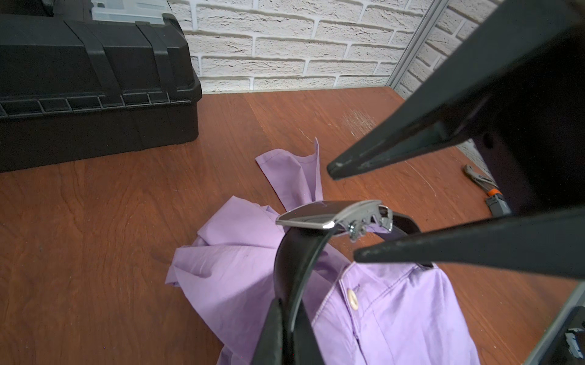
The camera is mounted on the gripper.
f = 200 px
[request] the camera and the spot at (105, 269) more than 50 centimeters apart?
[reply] No.
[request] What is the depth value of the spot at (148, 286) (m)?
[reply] Maybe 0.267 meters.
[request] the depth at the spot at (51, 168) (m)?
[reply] It's about 0.326 meters away.
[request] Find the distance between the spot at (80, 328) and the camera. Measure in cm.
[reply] I'd say 23.1 centimeters.
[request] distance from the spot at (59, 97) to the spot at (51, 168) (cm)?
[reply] I'd say 13.0 centimeters.
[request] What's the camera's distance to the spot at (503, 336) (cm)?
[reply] Roughly 34.0 centimeters from the viewpoint.
